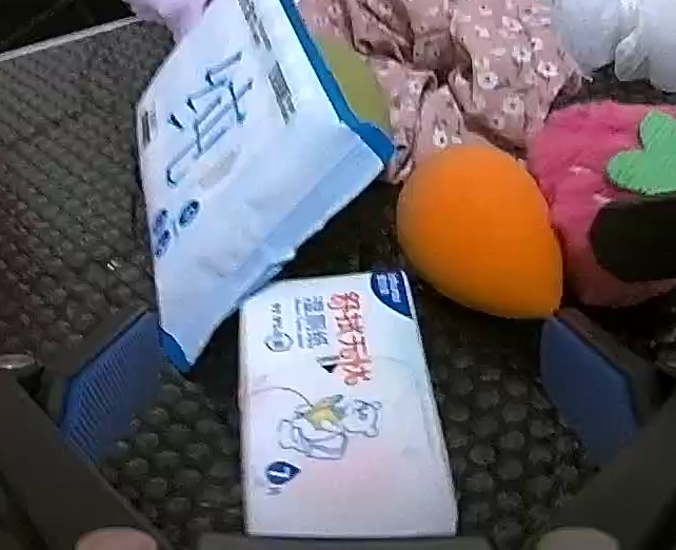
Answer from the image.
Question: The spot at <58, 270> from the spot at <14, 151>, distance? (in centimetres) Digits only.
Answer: 7.8

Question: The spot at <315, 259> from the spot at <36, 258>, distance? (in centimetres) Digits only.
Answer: 9.4

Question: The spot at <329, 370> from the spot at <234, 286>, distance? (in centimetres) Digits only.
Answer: 3.6

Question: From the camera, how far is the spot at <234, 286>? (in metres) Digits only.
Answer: 0.199

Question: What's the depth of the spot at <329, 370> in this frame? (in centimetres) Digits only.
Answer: 18.0

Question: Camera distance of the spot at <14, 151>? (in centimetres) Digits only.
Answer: 29.4

